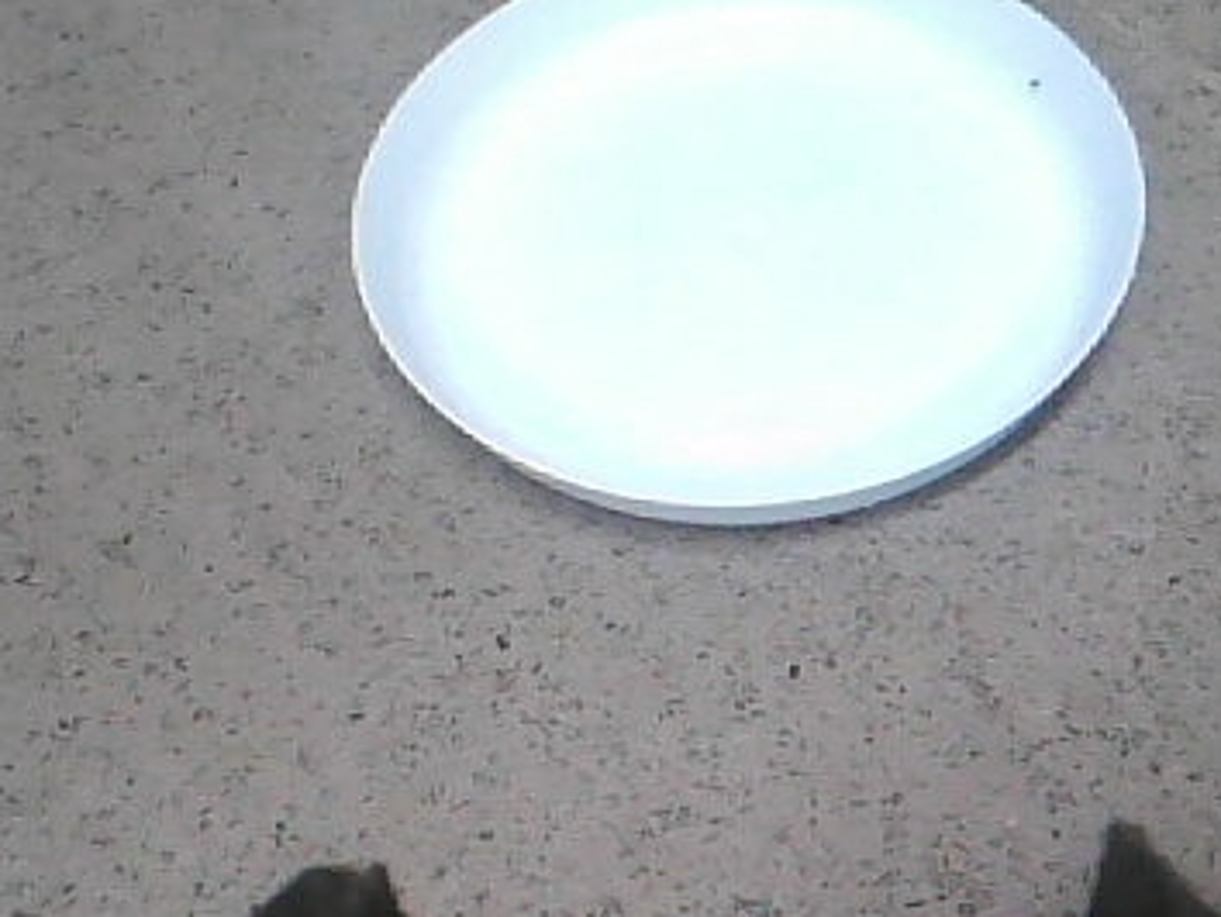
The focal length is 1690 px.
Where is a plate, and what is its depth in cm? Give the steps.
Position in the image: (739, 225)
Endpoints: (353, 229), (1139, 229)
Size in the image = 1139 − 353 = 786 px
Real size ≈ 18.1 cm
Distance from the camera = focal length × real size / size in the image = 1690 × 18.1 / 786 = 38.9 cm
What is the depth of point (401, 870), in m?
0.327
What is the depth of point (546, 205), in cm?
41.5
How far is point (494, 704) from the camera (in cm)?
34.6
